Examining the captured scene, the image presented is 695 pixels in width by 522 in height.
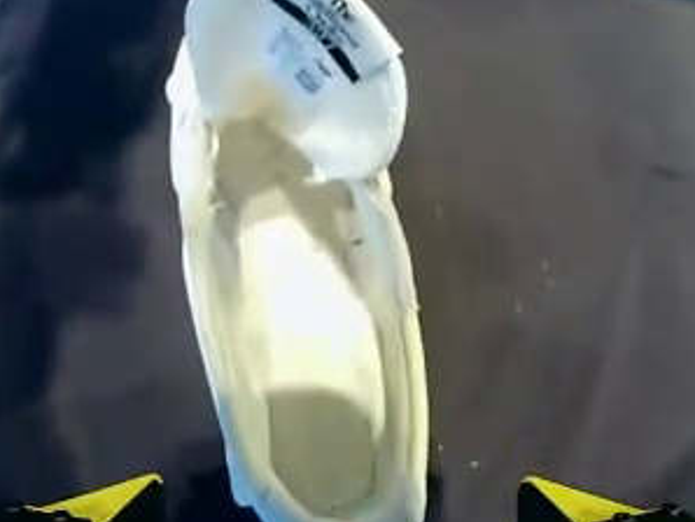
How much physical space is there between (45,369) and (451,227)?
0.240 meters

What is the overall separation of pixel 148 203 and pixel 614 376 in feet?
0.950

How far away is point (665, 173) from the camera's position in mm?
304

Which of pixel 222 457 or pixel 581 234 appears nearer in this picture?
pixel 222 457

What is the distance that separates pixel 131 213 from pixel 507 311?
0.710ft

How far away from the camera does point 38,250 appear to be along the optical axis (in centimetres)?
24.5

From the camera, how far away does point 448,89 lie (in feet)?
0.980

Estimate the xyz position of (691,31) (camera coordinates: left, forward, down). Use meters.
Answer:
(-0.340, 0.362, -0.239)

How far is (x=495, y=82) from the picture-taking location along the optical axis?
30.5cm

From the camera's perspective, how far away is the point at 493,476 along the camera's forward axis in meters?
0.236

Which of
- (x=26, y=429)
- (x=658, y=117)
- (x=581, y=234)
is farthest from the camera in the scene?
(x=658, y=117)

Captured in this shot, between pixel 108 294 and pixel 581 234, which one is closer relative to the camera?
pixel 108 294

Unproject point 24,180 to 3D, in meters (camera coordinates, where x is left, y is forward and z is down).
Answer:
(0.200, 0.255, -0.055)

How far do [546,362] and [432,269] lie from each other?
0.084 meters

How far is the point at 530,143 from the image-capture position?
295 millimetres

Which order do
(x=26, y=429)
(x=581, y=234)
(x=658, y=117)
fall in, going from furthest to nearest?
(x=658, y=117), (x=581, y=234), (x=26, y=429)

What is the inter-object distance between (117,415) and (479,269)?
0.211 meters

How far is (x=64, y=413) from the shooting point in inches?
8.76

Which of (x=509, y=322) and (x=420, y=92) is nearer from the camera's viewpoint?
(x=509, y=322)

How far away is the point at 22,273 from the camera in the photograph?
0.240 metres

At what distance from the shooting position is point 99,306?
240mm

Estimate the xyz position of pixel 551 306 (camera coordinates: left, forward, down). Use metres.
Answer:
(-0.118, 0.266, 0.025)
